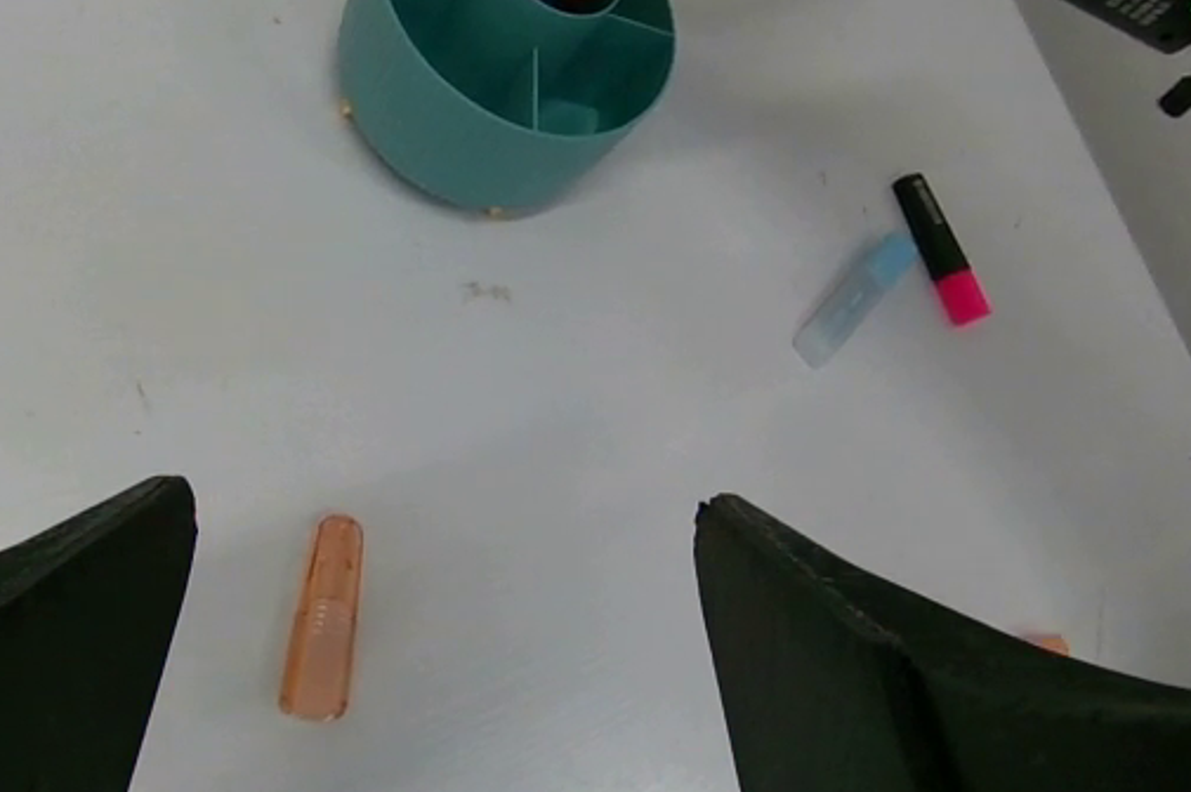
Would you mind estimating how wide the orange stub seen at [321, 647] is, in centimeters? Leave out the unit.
2.4
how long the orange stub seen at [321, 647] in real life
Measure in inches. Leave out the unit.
3.3
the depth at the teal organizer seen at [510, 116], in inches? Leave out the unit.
16.8
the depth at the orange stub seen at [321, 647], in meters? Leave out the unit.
0.384
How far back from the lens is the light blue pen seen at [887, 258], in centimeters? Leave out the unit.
57.2
